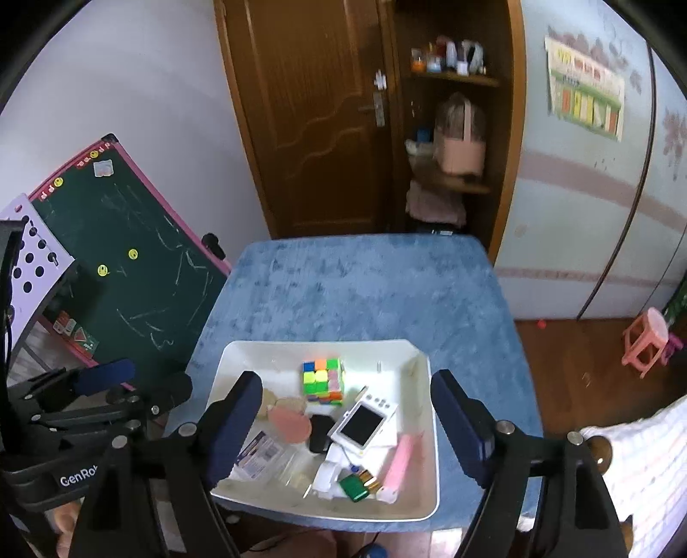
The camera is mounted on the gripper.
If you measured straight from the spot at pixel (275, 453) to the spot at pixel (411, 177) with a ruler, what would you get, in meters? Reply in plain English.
The real-world distance between the spot at pixel (275, 453) and the spot at pixel (411, 177) is approximately 1.433 meters.
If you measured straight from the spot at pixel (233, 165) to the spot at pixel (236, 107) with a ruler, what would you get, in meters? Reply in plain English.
The real-world distance between the spot at pixel (233, 165) and the spot at pixel (236, 107) is approximately 0.356 meters.
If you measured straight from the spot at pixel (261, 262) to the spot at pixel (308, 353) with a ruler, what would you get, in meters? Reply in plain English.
The real-world distance between the spot at pixel (261, 262) and the spot at pixel (308, 353) is approximately 0.370 meters.
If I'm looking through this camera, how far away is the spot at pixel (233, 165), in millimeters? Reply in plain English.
Relative to the camera, the spot at pixel (233, 165) sits at a depth of 1195 millimeters.
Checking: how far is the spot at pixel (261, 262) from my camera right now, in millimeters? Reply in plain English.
From the viewpoint of this photo, the spot at pixel (261, 262) is 670 millimeters away.
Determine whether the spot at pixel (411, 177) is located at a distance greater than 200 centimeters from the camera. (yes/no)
no
